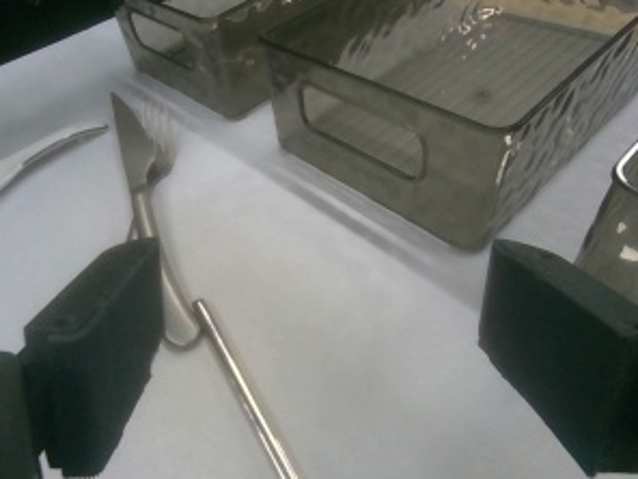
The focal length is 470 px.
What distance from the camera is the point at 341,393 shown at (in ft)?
0.652

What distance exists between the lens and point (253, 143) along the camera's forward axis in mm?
321

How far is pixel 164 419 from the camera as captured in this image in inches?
7.65

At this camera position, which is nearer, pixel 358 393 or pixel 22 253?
pixel 358 393

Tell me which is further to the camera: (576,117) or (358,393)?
(576,117)

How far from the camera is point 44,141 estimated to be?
0.331 m

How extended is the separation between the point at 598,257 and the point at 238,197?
187 mm

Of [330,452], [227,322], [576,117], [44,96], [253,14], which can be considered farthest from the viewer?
[44,96]

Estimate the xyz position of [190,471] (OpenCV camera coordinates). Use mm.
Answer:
(-50, 91, 181)

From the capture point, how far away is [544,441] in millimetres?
183

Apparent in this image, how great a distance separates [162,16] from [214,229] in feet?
0.544

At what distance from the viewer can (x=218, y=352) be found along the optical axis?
0.703 ft

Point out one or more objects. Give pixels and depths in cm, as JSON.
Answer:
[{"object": "knife handle", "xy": [175, 298], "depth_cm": 23.4}, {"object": "crossed knife", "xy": [134, 154], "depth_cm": 31.1}]

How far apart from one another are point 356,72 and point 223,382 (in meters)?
0.236

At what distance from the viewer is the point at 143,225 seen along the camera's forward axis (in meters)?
0.269

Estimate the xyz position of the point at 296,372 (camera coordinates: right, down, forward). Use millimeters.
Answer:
(-10, 58, 207)

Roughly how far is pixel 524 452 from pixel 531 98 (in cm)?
23.7

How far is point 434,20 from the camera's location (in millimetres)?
377
